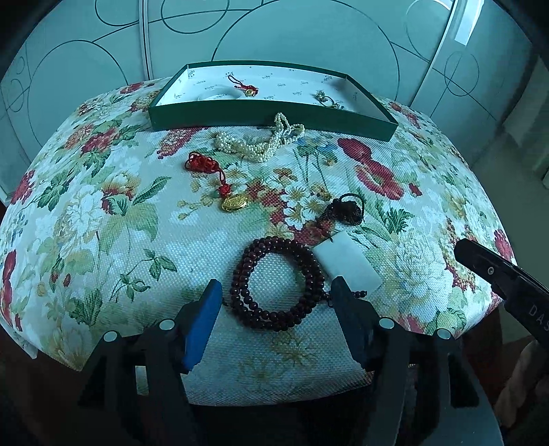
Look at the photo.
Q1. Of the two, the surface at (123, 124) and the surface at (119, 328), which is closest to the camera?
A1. the surface at (119, 328)

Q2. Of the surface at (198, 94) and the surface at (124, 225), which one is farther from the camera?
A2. the surface at (198, 94)

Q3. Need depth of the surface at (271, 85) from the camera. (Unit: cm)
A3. around 31.1cm

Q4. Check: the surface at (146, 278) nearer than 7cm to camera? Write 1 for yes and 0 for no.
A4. 0

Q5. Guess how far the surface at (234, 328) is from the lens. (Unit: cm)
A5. around 11.8cm

